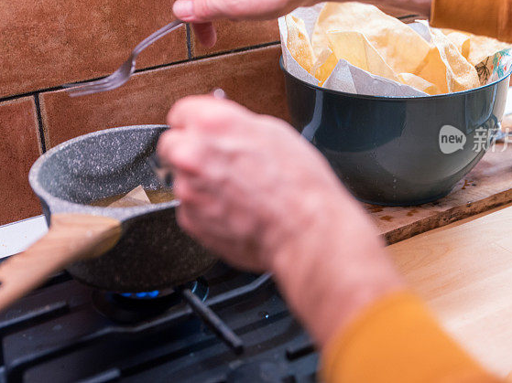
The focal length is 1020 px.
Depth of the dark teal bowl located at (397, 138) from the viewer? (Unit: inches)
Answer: 42.0 inches
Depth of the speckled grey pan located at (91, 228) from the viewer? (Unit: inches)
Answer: 33.3 inches
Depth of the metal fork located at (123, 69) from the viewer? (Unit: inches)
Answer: 42.0 inches
